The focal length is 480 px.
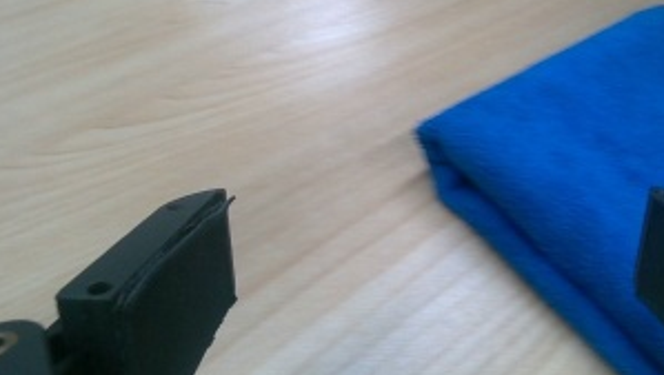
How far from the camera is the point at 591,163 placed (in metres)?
0.158

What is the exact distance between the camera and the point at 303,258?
16.8 centimetres

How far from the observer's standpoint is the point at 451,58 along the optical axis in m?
0.229

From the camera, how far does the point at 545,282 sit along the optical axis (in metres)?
0.150

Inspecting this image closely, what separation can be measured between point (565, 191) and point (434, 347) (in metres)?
0.065

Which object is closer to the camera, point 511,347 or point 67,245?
point 511,347

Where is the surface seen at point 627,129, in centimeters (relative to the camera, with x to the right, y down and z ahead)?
(11.1, -2.2, 17.1)

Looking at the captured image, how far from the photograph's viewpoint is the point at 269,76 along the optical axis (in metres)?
0.225

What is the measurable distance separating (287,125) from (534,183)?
104 millimetres

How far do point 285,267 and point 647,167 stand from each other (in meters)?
0.133

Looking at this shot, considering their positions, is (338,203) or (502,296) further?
(338,203)

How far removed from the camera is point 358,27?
0.245m

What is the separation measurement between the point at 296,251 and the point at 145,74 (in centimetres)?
11.9

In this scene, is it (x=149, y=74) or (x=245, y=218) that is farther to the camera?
(x=149, y=74)

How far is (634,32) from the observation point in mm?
193

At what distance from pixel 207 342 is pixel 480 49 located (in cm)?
19.9

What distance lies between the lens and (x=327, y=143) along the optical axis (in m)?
0.200

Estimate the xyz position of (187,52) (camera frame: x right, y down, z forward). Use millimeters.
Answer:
(-68, -65, 237)

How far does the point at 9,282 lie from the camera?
16.8 cm

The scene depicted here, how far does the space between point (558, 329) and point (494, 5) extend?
7.16 inches

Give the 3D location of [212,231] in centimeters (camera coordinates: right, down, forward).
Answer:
(-2.1, 0.8, 8.7)

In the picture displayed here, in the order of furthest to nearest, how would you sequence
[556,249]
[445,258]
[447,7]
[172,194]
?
[447,7]
[172,194]
[445,258]
[556,249]

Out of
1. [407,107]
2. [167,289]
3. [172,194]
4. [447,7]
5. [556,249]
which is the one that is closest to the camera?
[167,289]
